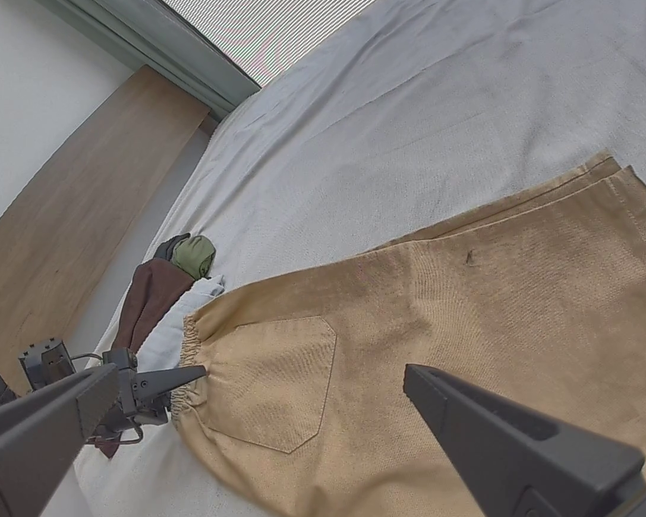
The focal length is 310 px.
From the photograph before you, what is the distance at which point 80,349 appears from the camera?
755mm

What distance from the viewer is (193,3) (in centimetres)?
93.6

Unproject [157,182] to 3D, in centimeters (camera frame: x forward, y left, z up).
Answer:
(105.2, 63.5, 28.8)

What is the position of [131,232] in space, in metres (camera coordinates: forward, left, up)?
(0.956, 0.675, 0.079)

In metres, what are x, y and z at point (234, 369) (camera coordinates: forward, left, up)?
(0.297, 0.085, -0.114)

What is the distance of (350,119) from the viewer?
1.588 feet

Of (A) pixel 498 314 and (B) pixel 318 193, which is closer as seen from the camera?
(A) pixel 498 314

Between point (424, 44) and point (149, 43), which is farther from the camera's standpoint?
point (149, 43)

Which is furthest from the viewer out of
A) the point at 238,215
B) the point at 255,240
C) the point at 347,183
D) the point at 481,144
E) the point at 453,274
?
the point at 238,215

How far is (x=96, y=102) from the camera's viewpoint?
94.6cm

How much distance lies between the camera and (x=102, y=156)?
89.9 centimetres

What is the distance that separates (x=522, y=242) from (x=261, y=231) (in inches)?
15.02

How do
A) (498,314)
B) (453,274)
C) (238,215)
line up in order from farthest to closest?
(238,215) → (453,274) → (498,314)

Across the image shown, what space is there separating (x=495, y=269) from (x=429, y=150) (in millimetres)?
169

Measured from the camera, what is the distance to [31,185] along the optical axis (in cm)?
69.9

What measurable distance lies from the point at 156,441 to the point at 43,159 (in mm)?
1041

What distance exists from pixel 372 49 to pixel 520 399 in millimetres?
670

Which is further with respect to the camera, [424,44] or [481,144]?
[424,44]

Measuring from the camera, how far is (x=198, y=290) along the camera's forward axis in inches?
19.31

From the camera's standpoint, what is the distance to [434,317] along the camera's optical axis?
0.220m

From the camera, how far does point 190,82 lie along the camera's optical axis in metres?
1.143

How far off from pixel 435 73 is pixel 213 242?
0.515 m

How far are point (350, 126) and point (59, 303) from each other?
955 millimetres
